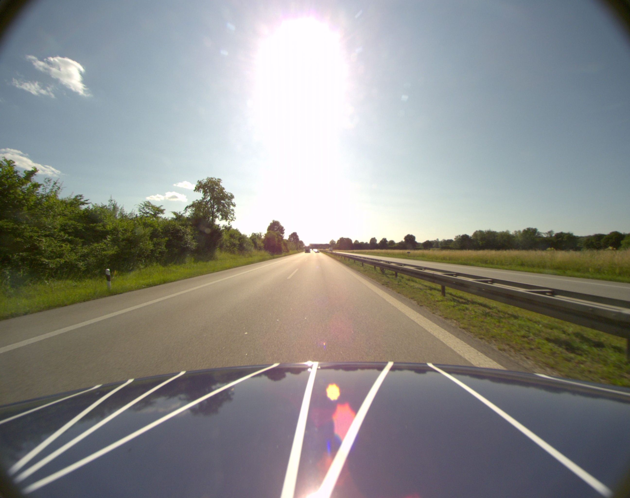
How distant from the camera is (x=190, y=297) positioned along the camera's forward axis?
8.06 m

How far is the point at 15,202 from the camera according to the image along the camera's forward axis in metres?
10.7

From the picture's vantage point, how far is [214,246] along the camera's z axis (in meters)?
27.7

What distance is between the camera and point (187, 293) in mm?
8995

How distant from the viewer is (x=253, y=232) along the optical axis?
2814 inches

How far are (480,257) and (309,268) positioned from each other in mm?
21852

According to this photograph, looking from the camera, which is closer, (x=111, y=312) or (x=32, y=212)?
(x=111, y=312)

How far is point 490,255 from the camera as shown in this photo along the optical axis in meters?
25.0

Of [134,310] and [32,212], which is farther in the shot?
[32,212]

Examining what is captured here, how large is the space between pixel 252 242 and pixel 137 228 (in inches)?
1209

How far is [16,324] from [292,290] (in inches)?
289

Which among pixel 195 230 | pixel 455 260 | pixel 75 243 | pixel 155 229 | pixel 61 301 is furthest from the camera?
pixel 455 260

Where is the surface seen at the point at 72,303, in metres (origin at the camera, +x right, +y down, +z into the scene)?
(-7.98, 1.69, 7.25)

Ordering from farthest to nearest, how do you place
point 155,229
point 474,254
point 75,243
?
point 474,254 → point 155,229 → point 75,243

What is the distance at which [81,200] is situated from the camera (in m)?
16.8

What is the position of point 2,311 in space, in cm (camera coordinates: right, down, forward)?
(-875, 166, 617)

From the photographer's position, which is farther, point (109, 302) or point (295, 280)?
point (295, 280)

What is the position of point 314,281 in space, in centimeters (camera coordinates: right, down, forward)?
(-10, 154, 1114)

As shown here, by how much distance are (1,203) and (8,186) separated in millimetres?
840

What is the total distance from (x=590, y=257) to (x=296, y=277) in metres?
24.6

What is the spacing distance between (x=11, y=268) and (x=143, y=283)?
15.2ft

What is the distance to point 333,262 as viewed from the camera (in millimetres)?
24116

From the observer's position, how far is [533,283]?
412 inches
